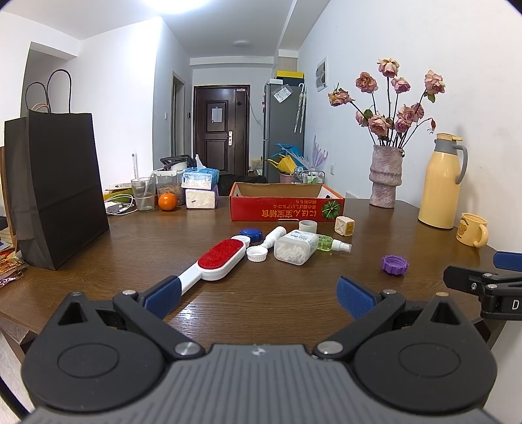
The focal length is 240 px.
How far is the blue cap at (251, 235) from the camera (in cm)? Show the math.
Real size ≈ 4.7 cm
Edges: (241, 235), (262, 235)
Size in pixels = 262 − 241 = 21 px
Distance from the camera = focal length × real size ÷ size in pixels = 240 × 4.7 ÷ 21 = 53.7 cm
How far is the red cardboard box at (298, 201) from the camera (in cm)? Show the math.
Real size ≈ 32.5 cm
Edges: (230, 201), (344, 202)
Size in pixels = √((344 − 230)² + (202 − 201)²) = 114 px
Distance from the camera = focal length × real size ÷ size in pixels = 240 × 32.5 ÷ 114 = 68.4 cm
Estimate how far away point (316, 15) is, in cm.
208.4
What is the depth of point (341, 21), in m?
1.58
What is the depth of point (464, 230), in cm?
52.3
